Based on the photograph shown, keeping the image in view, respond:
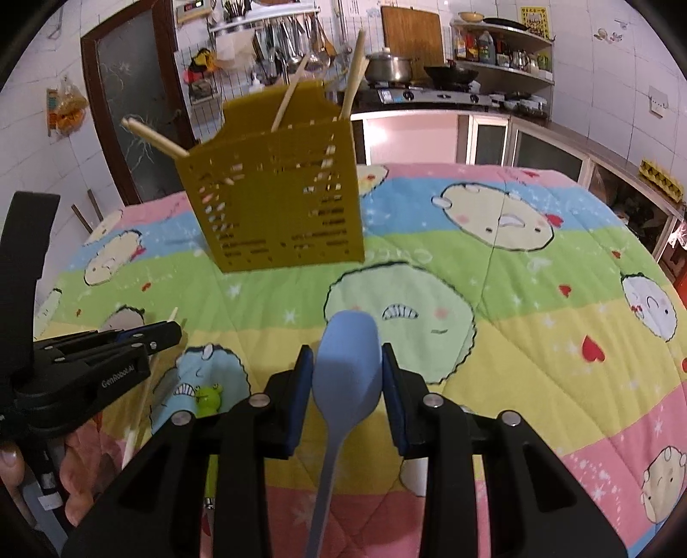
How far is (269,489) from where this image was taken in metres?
0.113

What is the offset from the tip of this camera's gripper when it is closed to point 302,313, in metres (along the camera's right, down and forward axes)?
(-0.034, -0.012, 0.074)

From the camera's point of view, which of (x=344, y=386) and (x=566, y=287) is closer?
(x=344, y=386)

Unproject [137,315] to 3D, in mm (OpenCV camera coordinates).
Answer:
(-226, 37, 223)

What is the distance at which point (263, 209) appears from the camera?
0.688ft

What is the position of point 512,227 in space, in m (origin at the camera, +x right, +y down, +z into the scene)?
(0.187, -0.061, 0.248)

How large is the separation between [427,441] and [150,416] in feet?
0.657

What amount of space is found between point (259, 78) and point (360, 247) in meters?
1.422

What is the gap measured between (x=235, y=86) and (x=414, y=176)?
4.464 feet

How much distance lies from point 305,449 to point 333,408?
6.2cm

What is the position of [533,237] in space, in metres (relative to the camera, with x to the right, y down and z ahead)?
(0.205, -0.048, 0.231)

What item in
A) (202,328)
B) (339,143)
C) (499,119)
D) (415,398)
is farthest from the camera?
(499,119)

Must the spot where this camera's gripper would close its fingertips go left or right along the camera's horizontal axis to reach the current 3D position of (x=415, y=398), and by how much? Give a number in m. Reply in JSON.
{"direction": "right", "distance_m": 0.022}

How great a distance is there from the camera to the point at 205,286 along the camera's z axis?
0.242 meters

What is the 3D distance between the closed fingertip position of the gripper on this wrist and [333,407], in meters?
0.036

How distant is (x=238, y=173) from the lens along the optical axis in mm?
187

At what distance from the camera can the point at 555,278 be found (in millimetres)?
188

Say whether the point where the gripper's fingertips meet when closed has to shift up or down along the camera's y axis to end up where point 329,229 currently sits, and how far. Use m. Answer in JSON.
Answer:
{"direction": "up", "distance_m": 0.081}

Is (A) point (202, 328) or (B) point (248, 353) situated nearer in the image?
(B) point (248, 353)

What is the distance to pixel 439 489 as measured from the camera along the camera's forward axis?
0.137 feet

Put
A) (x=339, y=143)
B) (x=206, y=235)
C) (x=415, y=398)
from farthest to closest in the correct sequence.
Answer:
(x=206, y=235) > (x=339, y=143) > (x=415, y=398)

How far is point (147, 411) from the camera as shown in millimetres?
147

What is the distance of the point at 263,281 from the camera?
237mm

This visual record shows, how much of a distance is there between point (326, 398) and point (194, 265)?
243 mm

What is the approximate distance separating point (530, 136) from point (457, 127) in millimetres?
428

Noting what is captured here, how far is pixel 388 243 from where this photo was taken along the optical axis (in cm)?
25.6
